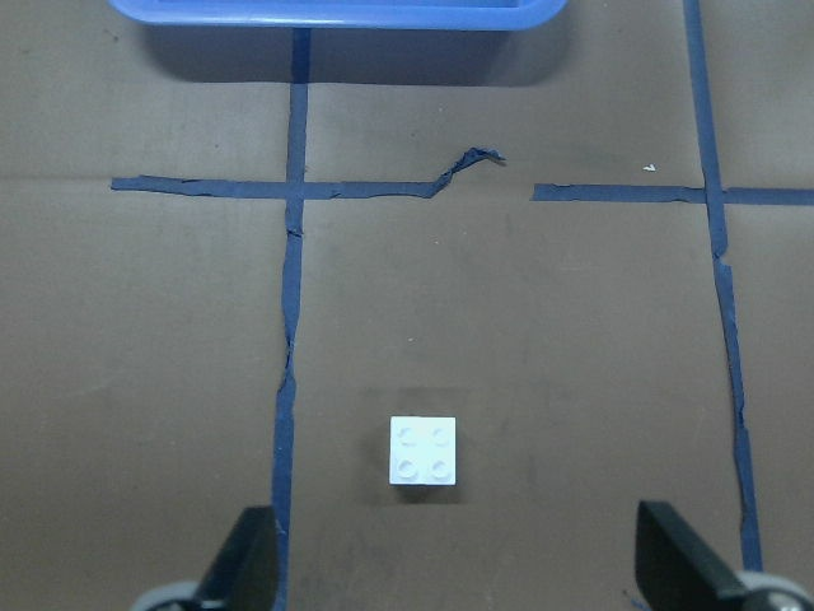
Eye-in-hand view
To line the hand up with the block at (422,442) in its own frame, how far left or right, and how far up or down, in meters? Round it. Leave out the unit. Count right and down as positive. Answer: [-0.01, 0.02]
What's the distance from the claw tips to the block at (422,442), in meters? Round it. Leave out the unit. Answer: 0.13
